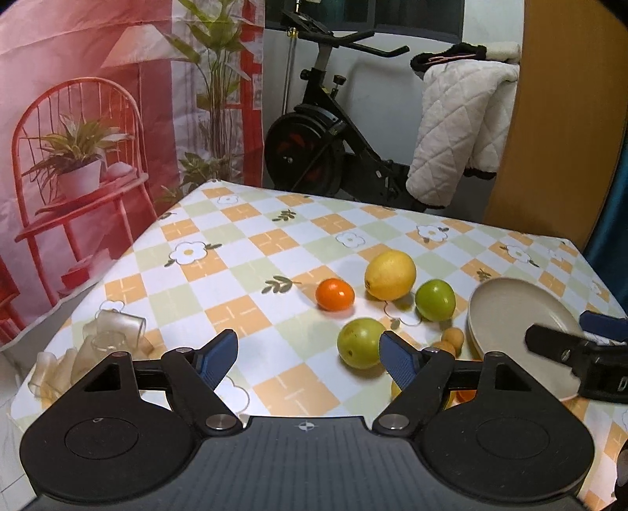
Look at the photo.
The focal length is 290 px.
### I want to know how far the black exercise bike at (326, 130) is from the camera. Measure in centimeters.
114.3

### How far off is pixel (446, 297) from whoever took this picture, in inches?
11.4

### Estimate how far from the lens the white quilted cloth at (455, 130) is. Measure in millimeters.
700

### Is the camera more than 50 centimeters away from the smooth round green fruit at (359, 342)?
no

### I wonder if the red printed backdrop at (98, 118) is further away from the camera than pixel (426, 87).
no

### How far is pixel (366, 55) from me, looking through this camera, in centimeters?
113.5

